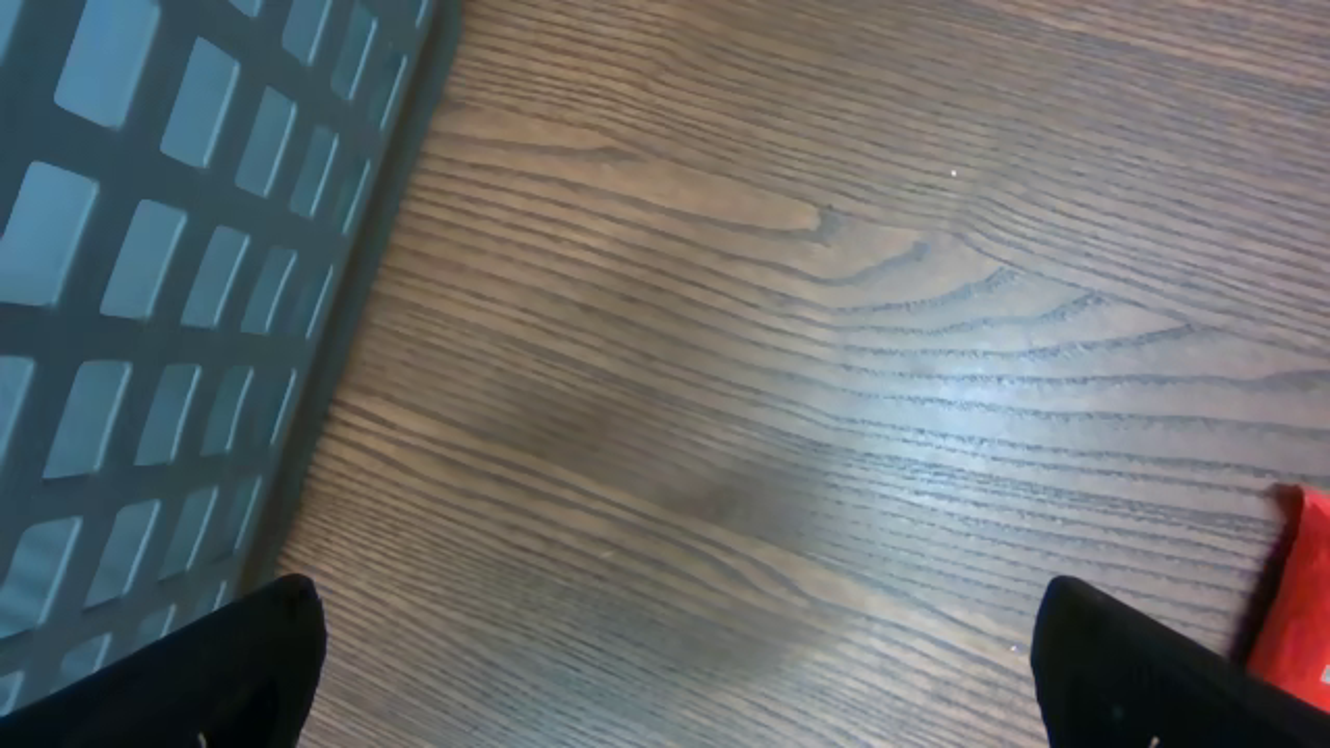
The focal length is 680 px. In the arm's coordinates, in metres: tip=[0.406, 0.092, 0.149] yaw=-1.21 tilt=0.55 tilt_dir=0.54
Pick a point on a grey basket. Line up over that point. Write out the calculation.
Grey basket: pixel (215, 121)
Going straight down, the gripper lands at: (711, 501)
Offset right in the image ≈ -0.105 m
Offset up in the image ≈ 0.094 m
Image right, in the arm's axes = (cos(yaw), sin(yaw)) = (cos(-1.21), sin(-1.21)) = (0.353, -0.936)
Image up, in the arm's axes = (-sin(yaw), cos(yaw)) = (0.936, 0.353)
Move = offset right × image right + offset up × image up = -0.105 × (0.353, -0.936) + 0.094 × (0.936, 0.353) = (0.051, 0.131) m
Target = tip + move = (0.406, 0.092) + (0.051, 0.131) = (0.457, 0.223) m
Distance to move = √(0.051² + 0.131²) = 0.141 m
Lined up before the move (within 0.02 m)? 0.141 ≥ 0.02, so no
